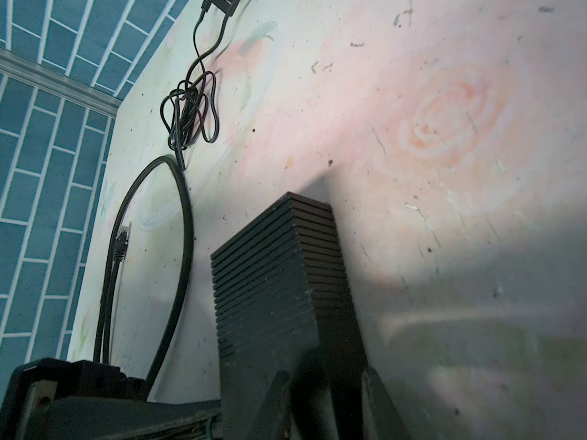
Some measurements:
(1) How far does the surface at (253, 37) lie from the point of view of this shot in inches? Number only.
Solution: 9.2
(2) How far back from the lens is the surface at (14, 239) in inches? Number only.
Solution: 22.5
(3) Please report the distance between the lens and the surface at (72, 122). (in inches) Number only.
Solution: 26.1
(4) need distance the surface at (14, 239) to the surface at (67, 127)
(in inches) Number only.
Solution: 9.2
(5) Depth of the surface at (246, 300) from the viewer in inches? Number only.
Solution: 4.7
(6) Looking at this photo, would you say the surface at (67, 127) is nearer to the camera than the surface at (573, 60)? Write 1 for yes and 0 for no.
Solution: 0
(7) How far does the camera sit from the surface at (488, 31) in inches? Number only.
Solution: 3.7
